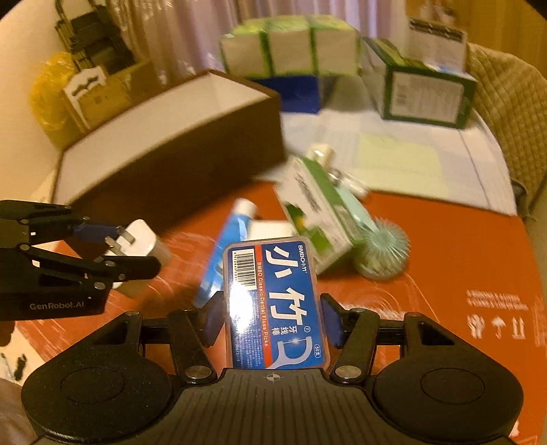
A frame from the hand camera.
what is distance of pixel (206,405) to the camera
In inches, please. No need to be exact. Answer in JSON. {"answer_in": 2}
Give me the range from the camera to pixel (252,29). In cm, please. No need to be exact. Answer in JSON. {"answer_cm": 36}
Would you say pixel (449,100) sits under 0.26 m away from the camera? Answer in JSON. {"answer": false}
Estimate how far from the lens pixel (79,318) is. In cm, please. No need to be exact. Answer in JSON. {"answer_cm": 26}
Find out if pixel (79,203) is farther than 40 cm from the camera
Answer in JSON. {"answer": false}
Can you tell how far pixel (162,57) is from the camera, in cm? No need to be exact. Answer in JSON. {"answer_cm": 135}
